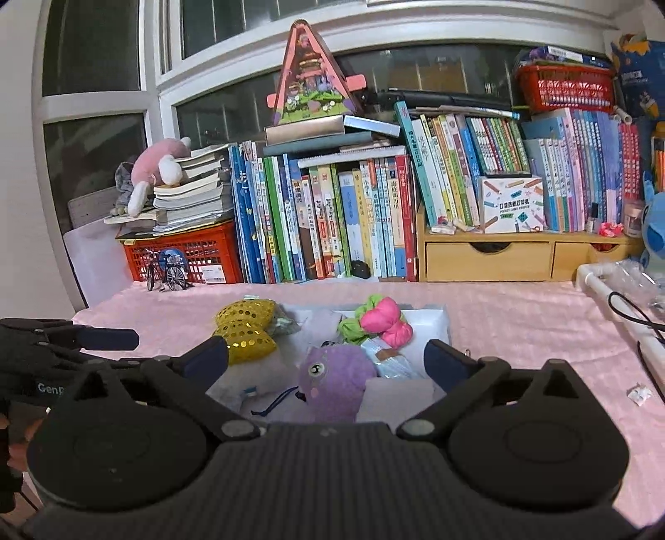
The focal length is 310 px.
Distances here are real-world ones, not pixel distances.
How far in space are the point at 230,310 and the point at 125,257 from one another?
0.570 meters

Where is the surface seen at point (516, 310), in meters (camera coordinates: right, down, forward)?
(0.278, 0.066, 0.396)

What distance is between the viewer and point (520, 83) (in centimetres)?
46.6

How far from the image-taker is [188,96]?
0.750 metres

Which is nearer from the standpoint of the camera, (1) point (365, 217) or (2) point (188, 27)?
(1) point (365, 217)

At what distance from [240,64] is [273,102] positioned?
21.9 cm

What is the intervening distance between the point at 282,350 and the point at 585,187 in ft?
1.931

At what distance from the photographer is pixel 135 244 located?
0.679 m

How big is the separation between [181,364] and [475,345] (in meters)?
0.352

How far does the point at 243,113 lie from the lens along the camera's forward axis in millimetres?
830

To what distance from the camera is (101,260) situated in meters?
0.644

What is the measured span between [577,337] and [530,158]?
331mm

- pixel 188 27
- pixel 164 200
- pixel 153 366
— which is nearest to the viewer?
pixel 153 366

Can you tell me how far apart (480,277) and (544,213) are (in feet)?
0.556

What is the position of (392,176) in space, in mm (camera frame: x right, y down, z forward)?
(112, -157, 528)

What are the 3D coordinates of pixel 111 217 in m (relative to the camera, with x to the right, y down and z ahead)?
(-0.552, -0.123, 0.638)

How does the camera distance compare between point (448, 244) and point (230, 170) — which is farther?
point (230, 170)

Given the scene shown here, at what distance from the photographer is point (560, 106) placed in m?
0.395

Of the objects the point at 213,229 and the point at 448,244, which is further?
the point at 213,229

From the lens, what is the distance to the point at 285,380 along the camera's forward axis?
12.76 inches

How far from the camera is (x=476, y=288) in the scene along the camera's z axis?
47.9 centimetres

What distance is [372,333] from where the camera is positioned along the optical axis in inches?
13.50

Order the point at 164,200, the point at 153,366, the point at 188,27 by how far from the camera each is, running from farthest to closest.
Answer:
the point at 188,27 > the point at 164,200 > the point at 153,366
